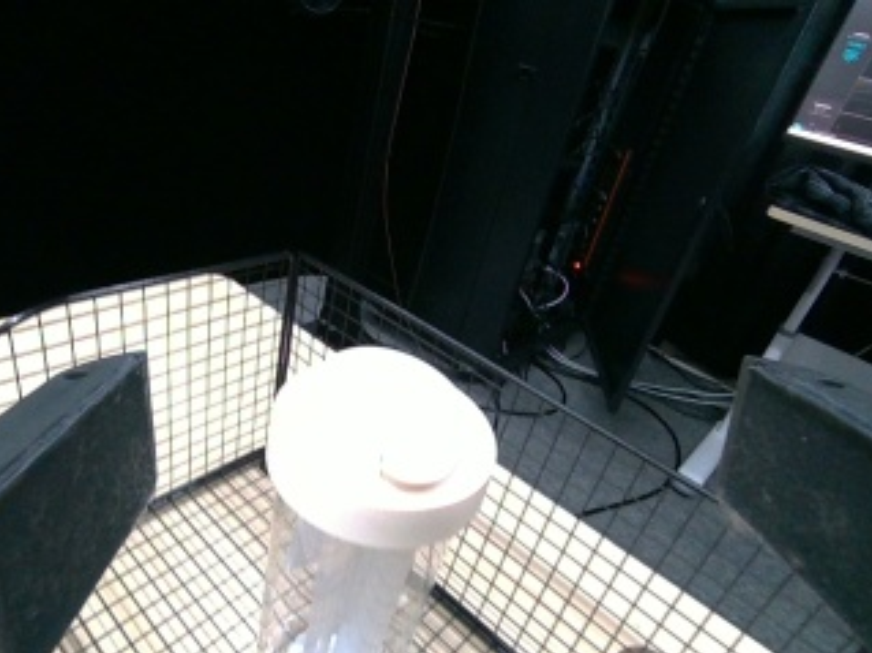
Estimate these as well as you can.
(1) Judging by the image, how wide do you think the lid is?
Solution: Approx. 3 inches
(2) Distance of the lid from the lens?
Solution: Approx. 8 inches
